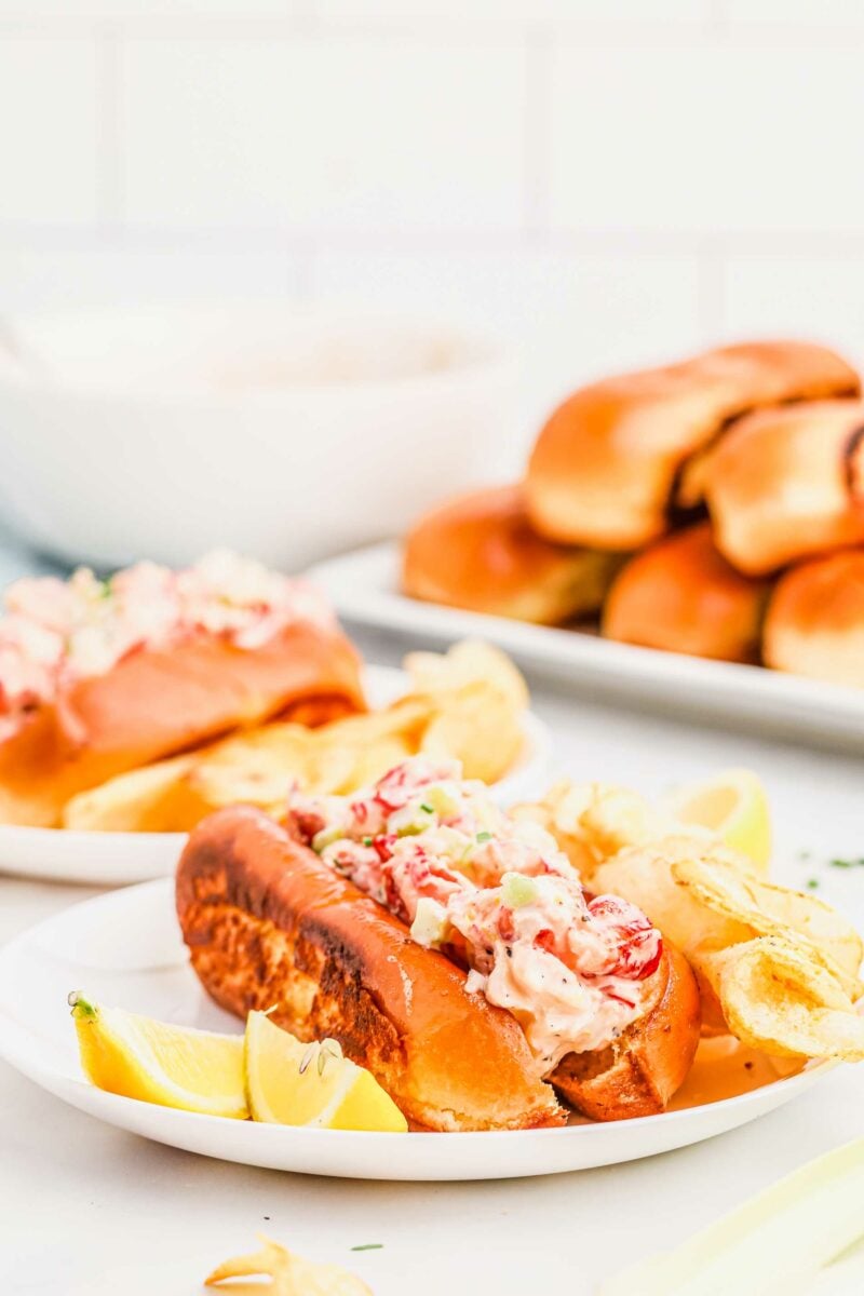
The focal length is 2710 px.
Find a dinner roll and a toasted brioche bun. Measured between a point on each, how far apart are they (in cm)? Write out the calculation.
Dinner roll: at (500, 562), depth ≈ 114.6 cm
Toasted brioche bun: at (400, 991), depth ≈ 69.3 cm
Gap in the image plane ≈ 13.0 cm
Depth gap = 114.6 − 69.3 = 45.3 cm
Distance = √(gap in the image plane² + depth gap²) = √(13.0² + 45.3²) = 47.1 cm
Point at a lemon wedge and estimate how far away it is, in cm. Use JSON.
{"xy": [160, 1061], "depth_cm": 69.1}
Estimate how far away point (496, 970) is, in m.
0.693
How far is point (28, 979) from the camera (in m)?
0.766
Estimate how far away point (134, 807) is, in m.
0.881
